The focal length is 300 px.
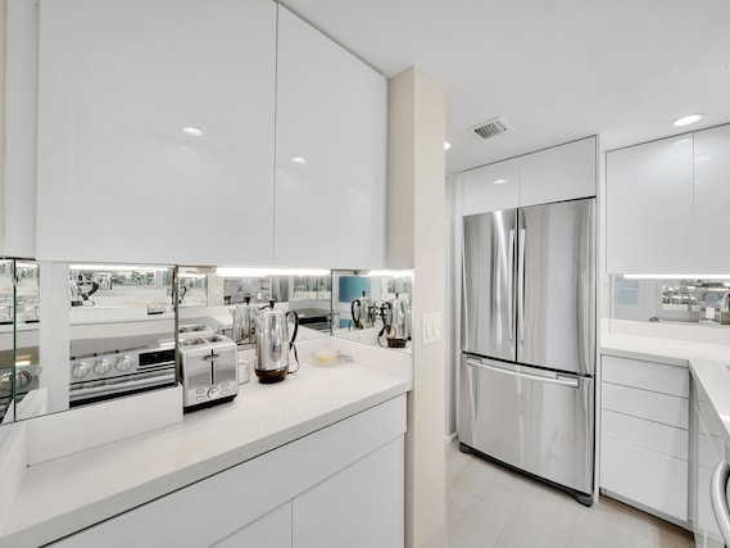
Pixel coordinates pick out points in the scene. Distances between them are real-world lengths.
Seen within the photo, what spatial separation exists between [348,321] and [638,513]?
2.12m

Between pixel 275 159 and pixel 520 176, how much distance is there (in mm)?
1886

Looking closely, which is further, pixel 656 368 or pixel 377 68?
pixel 656 368

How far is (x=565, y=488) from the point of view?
196 centimetres

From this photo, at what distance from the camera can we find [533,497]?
6.43 feet

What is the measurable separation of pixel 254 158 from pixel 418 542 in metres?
1.76

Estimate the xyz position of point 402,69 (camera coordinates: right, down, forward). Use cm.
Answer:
(18, -96, 143)

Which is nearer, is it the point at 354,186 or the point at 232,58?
the point at 232,58

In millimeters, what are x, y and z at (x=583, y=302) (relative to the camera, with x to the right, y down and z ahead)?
(1400, 179, 1876)

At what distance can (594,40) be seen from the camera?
3.87ft

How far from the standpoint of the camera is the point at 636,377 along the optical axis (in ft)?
5.79

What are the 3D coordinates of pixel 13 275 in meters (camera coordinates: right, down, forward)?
(-0.82, 0.00, 0.76)

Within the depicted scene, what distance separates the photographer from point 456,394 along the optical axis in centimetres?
262

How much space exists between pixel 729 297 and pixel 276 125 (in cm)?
299

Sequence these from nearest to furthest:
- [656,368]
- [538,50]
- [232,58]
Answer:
[232,58]
[538,50]
[656,368]

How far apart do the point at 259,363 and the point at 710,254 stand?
109 inches

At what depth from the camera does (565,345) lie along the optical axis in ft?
6.41

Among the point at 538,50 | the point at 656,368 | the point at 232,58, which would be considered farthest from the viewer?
the point at 656,368

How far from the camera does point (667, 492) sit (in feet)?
5.40

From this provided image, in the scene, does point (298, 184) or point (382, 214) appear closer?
point (298, 184)

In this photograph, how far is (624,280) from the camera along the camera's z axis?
2320 mm

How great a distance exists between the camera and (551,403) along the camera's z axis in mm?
2004

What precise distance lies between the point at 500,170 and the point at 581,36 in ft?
3.99
